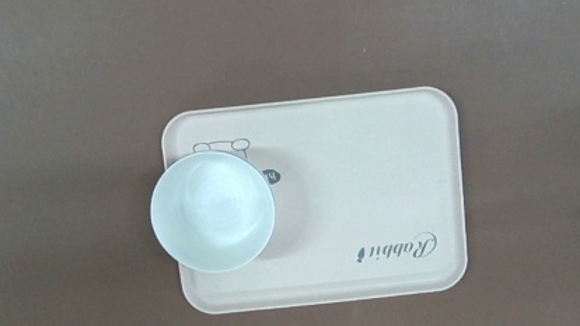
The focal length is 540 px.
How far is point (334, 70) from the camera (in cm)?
55.8
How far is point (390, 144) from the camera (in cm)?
56.6
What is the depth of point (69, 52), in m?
0.556
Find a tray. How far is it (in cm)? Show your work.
Position in the image: (363, 168)
Edges: (306, 99), (327, 301)
Span in pixels = sqrt((327 - 306)^2 + (301 - 99)^2) = 203 px
Real span: about 21.9 cm
Depth = focal length * real span / span in pixels = 540 * 21.9 / 203 = 58.3 cm
